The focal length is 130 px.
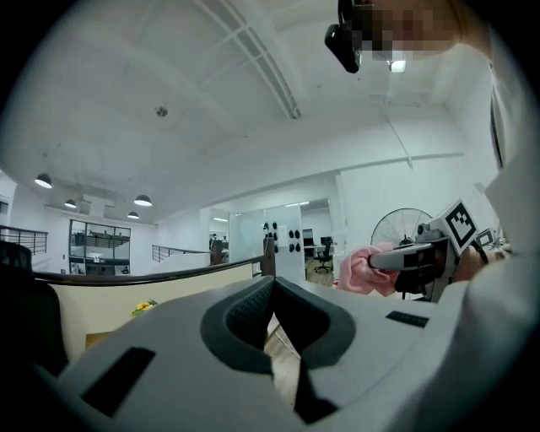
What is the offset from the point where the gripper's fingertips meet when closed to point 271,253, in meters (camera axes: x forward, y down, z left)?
(1.954, 0.598, 0.020)

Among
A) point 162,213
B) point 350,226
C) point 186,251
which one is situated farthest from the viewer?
point 162,213

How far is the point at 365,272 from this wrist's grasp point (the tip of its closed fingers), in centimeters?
15.6

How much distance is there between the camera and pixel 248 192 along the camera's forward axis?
7.890 ft

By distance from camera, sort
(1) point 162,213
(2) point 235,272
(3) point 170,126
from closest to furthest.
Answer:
(2) point 235,272 → (3) point 170,126 → (1) point 162,213

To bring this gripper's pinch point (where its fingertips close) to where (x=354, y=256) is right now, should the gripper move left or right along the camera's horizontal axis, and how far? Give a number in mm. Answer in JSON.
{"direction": "right", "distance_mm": 129}

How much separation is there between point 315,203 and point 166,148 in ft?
15.123

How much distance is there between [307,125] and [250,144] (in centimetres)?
123.6

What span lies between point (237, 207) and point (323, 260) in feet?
12.247

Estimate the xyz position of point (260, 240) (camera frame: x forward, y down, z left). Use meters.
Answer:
(4.304, 0.910, 0.403)

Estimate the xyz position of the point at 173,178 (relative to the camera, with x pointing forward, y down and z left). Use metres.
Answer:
(3.765, -1.281, 3.494)

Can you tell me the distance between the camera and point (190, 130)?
226.7 cm

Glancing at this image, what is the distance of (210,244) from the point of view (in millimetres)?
3671

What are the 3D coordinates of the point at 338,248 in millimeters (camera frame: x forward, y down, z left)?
(2579, 754, -1475)

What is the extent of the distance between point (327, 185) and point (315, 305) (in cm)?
388.3

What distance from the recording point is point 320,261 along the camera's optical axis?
14.589ft

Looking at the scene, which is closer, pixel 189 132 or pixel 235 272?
pixel 235 272

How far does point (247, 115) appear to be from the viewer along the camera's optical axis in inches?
85.07

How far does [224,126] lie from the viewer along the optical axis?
7.321ft

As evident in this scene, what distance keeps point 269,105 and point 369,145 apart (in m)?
1.858

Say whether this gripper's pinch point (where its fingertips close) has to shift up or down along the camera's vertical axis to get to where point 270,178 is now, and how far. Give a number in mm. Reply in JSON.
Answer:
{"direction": "up", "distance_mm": 675}

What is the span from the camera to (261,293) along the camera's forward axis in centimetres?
8.5

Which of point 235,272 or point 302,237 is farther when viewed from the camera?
point 302,237

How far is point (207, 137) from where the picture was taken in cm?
258.6

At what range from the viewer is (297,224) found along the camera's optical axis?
12.798 feet

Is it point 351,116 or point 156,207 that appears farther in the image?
point 156,207

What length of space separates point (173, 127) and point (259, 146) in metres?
2.016
